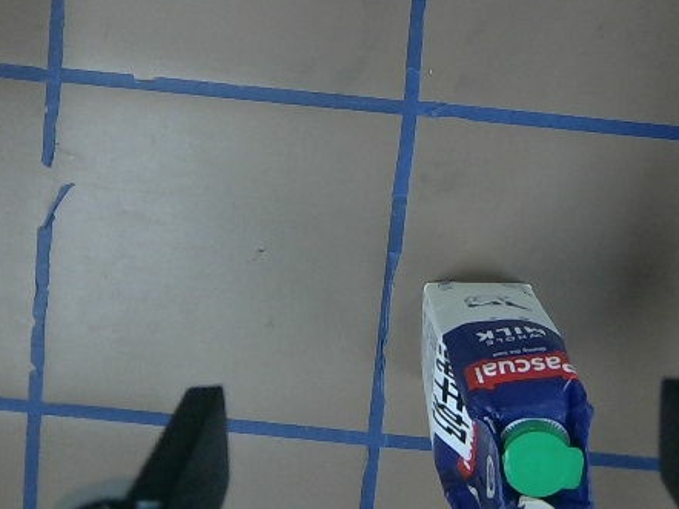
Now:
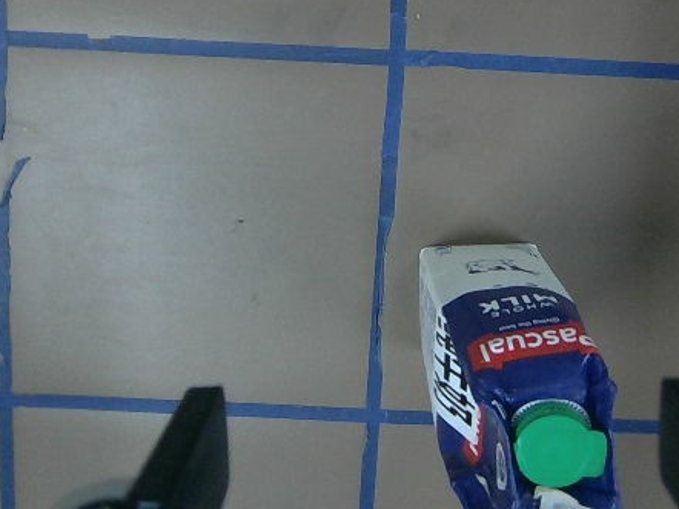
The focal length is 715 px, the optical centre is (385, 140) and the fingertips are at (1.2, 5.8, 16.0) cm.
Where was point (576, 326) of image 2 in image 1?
[561, 355]
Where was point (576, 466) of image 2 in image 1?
[556, 478]
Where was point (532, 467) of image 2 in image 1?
[518, 478]
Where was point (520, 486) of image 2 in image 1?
[506, 494]
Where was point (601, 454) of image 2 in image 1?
[578, 468]
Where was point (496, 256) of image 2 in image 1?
[493, 292]
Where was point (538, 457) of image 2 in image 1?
[523, 469]
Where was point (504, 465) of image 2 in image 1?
[493, 475]
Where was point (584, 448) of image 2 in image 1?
[563, 462]
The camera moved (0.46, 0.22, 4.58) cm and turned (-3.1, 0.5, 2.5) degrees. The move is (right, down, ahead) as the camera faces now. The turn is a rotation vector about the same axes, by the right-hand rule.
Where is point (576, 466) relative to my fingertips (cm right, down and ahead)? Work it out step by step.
In image 1: (556, 478)
Lens distortion: small
Corrected for the turn = (556, 478) rotated by (3.1, -0.5, -2.5) degrees = (559, 424)
Disparity in y = 424 - 466 = -42 px
Pixels from centre = 424 - 140 = 284 px
Depth = (focal length * move down - pixels from centre * move ahead) / disparity = (715 * 0.22 - 284 * 4.58) / (-42) = (157.3 - 1300.72) / (-42) = -1143.42 / (-42) = 27.2 cm
Right of the camera = (x - centre x) * depth / focal length = (576 - 385) * 27.2 / 715 = 7.3 cm
Down from the camera = (y - centre y) * depth / focal length = (466 - 140) * 27.2 / 715 = 12.4 cm
Offset = (right, down, depth) - fingertips = (7.3, 12.4, 27.2) - (1.2, 5.8, 16.0) = (6.1, 6.6, 11.2) cm
Between the fingers? no
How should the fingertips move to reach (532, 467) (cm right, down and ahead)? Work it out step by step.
In image 1: (518, 478)
Lens distortion: small
Corrected for the turn = (518, 478) rotated by (3.1, -0.5, -2.5) degrees = (522, 426)
Disparity in y = 426 - 467 = -41 px
Pixels from centre = 426 - 140 = 286 px
Depth = (focal length * move down - pixels from centre * move ahead) / disparity = (715 * 0.22 - 286 * 4.58) / (-41) = (157.3 - 1309.88) / (-41) = -1152.58 / (-41) = 28.1 cm
Right of the camera = (x - centre x) * depth / focal length = (532 - 385) * 28.1 / 715 = 5.8 cm
Down from the camera = (y - centre y) * depth / focal length = (467 - 140) * 28.1 / 715 = 12.9 cm
Offset = (right, down, depth) - fingertips = (5.8, 12.9, 28.1) - (1.2, 5.8, 16.0) = (4.6, 7.1, 12.1) cm
Between the fingers? no
